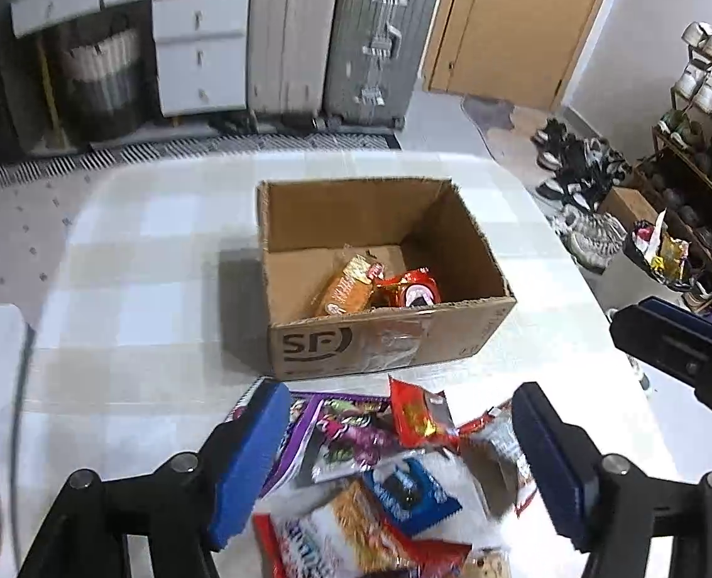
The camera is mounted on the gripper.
Input: What distance is the red packet at [412, 289] from the camera at? Report lengths in mm.
Output: 397
Input: The cardboard box at [374, 343] vs the orange packet at [346, 286]: is the first one farther from the camera? Answer yes or no.
Output: no
Input: ok so the checked table at [148, 293] and the spot at [318, 131], which one is further away from the camera in this shot
Output: spot at [318, 131]
Input: Which one is less deep in the scene, the spot at [606, 67] or the spot at [226, 37]?
Output: spot at [226, 37]
